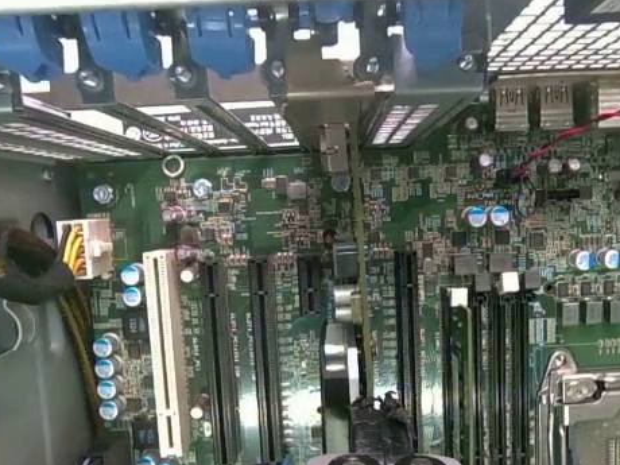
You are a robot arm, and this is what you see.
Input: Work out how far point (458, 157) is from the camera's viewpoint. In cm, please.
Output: Roughly 22.2 centimeters
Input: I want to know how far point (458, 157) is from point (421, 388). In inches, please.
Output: Roughly 4.0 inches
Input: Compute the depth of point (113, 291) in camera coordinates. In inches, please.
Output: Roughly 9.1 inches
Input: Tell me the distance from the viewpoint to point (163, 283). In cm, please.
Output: Roughly 21.9 centimeters
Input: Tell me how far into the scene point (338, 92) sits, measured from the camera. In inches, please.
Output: Roughly 4.5 inches
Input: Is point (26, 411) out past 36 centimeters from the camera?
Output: No
